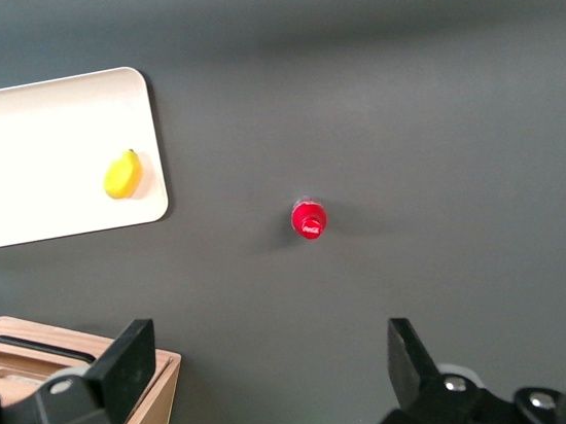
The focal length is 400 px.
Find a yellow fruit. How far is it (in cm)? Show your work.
Position in the image: (126, 171)
Opposite edges: (112, 198), (135, 153)
Apparent size = √((135 - 112)² + (198 - 153)²) = 51 px
Physical size ≈ 8.4 cm
Depth = focal length × physical size / apparent size = 400 × 8.4 / 51 = 65.9 cm
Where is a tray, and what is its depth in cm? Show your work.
Position in the image: (38, 143)
Opposite edges: (40, 82), (66, 235)
Apparent size = √((66 - 40)² + (235 - 82)²) = 155 px
Physical size ≈ 26.9 cm
Depth = focal length × physical size / apparent size = 400 × 26.9 / 155 = 69.4 cm
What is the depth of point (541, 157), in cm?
68.7
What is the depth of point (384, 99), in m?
0.680
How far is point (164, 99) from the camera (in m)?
0.679
